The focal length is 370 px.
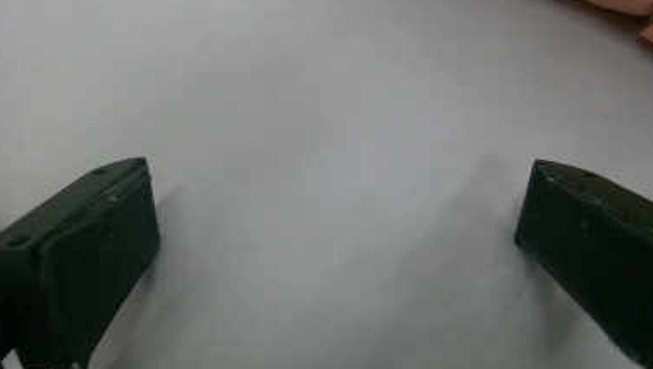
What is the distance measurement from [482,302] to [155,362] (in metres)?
0.081

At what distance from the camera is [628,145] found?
0.113 m

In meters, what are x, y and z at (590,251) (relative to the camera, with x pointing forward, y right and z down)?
(0.070, 0.048, 0.012)

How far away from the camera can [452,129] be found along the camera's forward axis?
0.116 meters

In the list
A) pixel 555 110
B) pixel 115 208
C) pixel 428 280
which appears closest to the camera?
pixel 115 208

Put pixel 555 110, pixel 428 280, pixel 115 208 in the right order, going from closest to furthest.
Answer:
pixel 115 208 < pixel 428 280 < pixel 555 110

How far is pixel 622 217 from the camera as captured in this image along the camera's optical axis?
6.4 centimetres

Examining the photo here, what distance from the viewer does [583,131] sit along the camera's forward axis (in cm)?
11.5

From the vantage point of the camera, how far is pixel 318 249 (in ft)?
0.321

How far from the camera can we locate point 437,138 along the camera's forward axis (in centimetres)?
11.4

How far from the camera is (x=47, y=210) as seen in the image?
6.1 cm

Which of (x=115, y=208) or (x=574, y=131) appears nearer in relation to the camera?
(x=115, y=208)

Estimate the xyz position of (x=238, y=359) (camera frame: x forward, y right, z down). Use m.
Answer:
(0.086, -0.021, 0.041)

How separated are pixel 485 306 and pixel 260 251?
59mm

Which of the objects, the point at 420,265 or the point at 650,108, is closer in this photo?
the point at 420,265

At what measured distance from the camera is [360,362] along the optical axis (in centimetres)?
8.8

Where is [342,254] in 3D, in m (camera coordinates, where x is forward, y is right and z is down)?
(0.098, 0.004, 0.018)

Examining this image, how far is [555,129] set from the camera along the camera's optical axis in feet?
0.384

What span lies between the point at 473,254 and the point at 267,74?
8.1 centimetres

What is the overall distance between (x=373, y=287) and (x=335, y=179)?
3.1 cm

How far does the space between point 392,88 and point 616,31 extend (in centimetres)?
8.9

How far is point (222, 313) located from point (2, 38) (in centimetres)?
11.6
